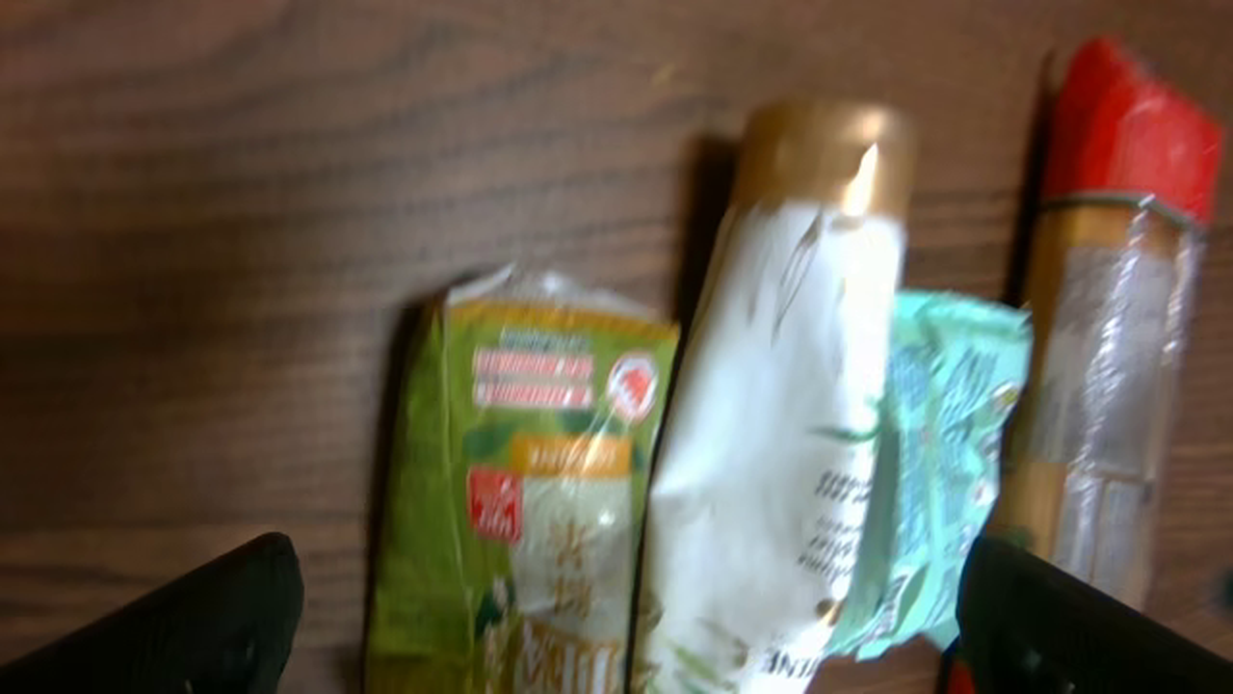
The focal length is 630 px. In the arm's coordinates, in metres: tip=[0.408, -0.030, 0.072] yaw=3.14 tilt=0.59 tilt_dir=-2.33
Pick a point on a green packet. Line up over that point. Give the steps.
Green packet: pixel (542, 365)
Where the gripper would land: (541, 506)
Error right in the image ≈ 0.000 m
Error up in the image ≈ 0.029 m
Image right, in the arm's axes = (cos(yaw), sin(yaw)) = (cos(3.14), sin(3.14)) = (-1.000, 0.002)
Image up, in the arm's axes = (-sin(yaw), cos(yaw)) = (-0.002, -1.000)
Move = error right × image right + error up × image up = 0.000 × (-1.000, 0.002) + 0.029 × (-0.002, -1.000) = (0.000, -0.029) m
New position = tip + move = (0.408, -0.030) + (0.000, -0.029) = (0.408, -0.059) m
Distance to move = √(0.000² + (-0.029)²) = 0.029 m
Already lined up (within 0.02 m)? 0.029 ≥ 0.02, so no
